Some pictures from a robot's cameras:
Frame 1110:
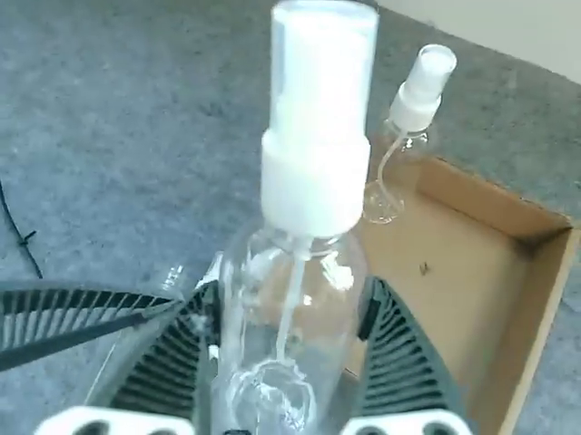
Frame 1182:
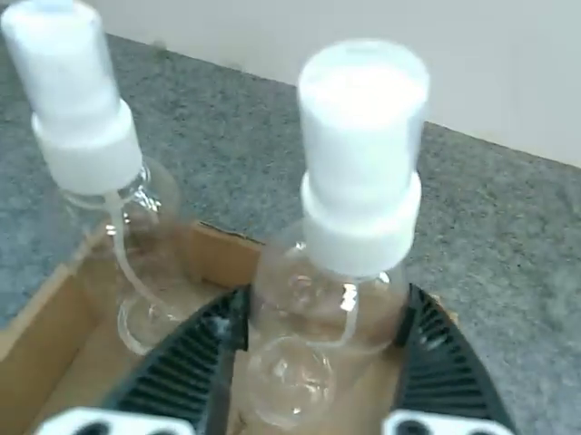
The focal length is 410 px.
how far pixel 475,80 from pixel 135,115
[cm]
approx. 23.1cm
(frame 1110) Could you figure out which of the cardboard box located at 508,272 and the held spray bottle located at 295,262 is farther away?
the cardboard box
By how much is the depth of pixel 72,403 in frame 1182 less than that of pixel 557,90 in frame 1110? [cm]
20.0cm
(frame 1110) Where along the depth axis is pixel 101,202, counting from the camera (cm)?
approx. 31.5cm
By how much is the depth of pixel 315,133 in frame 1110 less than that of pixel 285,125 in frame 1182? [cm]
20.4cm
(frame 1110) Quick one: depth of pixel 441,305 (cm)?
approx. 27.7cm
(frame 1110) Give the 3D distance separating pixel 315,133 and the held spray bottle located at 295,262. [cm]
approx. 3.4cm
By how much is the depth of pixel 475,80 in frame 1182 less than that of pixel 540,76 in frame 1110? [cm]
9.5cm
